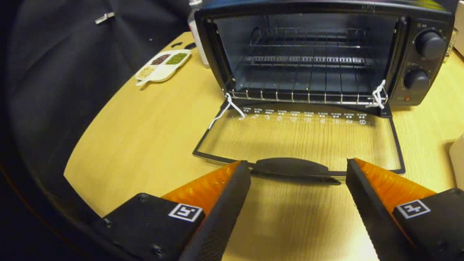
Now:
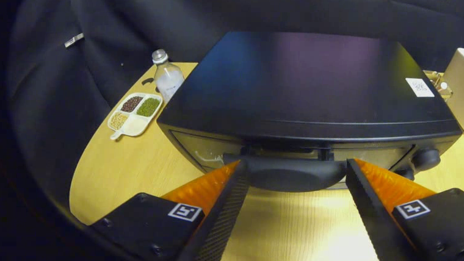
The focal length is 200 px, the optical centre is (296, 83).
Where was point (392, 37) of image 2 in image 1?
hidden
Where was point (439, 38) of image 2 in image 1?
[448, 4]
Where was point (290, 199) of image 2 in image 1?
[310, 116]
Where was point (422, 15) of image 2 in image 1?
out of view
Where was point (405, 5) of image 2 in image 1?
out of view
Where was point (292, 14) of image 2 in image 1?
out of view
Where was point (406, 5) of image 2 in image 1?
out of view
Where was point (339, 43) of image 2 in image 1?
out of view
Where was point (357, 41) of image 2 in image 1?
out of view
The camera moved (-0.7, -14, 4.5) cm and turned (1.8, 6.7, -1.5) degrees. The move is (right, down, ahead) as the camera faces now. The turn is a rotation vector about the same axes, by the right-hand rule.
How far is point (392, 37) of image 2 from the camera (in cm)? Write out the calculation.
Same point in image 1: hidden, so can't triangulate
Depth by eye: about 64.7 cm
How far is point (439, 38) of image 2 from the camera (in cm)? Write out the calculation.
Same point in image 1: (448, 4)
Lens distortion: too large to triangulate
Depth by eye: about 64.6 cm
